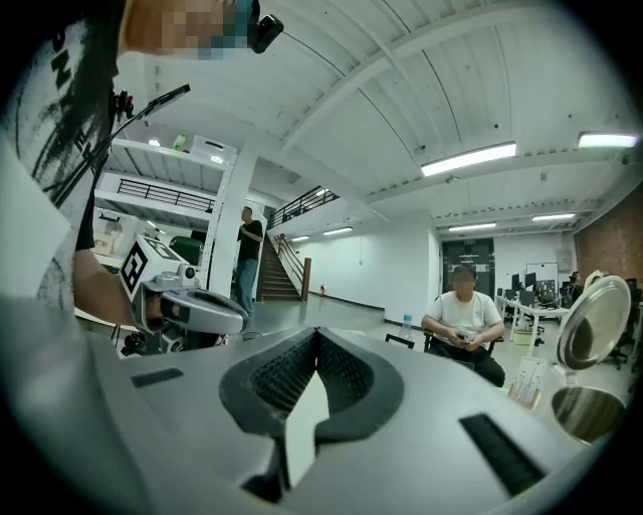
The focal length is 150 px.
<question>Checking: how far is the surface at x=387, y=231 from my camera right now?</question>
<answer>398cm</answer>
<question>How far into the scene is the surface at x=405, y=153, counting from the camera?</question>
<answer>178cm</answer>
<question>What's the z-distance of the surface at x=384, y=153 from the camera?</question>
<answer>188cm</answer>
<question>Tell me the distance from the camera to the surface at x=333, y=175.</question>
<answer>250cm</answer>
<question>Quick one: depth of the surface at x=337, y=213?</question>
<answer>383cm</answer>
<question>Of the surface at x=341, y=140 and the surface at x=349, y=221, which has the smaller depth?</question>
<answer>The surface at x=341, y=140</answer>
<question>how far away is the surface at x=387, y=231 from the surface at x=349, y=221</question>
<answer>139cm</answer>
